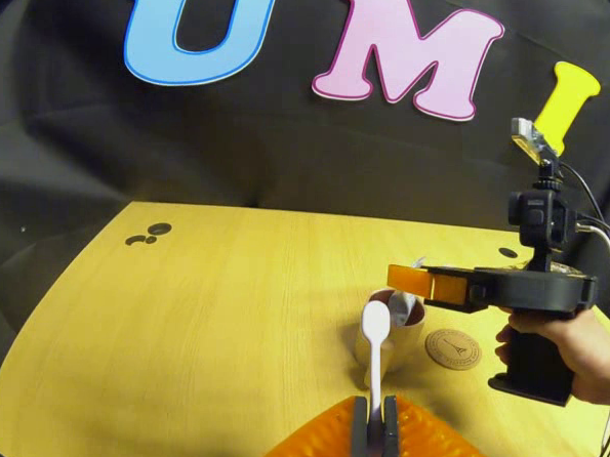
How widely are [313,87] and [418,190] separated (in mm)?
359

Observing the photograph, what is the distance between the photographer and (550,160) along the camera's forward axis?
0.21 metres

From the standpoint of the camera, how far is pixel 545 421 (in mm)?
279

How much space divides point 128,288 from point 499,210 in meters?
0.88

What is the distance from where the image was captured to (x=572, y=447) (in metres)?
0.23

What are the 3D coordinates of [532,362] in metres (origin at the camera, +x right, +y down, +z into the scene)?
(0.176, 0.120, 0.193)

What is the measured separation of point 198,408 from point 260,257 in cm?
34.5

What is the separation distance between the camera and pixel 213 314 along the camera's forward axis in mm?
464

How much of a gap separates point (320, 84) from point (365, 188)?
28.6cm

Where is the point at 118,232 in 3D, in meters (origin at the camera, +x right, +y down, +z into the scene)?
(-0.421, -0.002, 0.652)

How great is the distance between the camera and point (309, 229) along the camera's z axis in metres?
0.73

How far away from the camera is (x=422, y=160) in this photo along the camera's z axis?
2.241 feet

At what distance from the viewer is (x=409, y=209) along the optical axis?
0.77 metres

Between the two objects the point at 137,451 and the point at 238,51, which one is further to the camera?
the point at 238,51

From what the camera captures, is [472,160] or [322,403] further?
[472,160]

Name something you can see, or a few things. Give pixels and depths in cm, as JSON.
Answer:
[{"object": "round brown coaster", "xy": [453, 348], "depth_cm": 42.1}, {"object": "wooden desktop", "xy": [186, 341], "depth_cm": 40.6}, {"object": "white toothbrush", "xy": [375, 331], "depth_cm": 14.9}]

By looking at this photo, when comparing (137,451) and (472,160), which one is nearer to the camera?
(137,451)

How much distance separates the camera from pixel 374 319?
0.501 ft
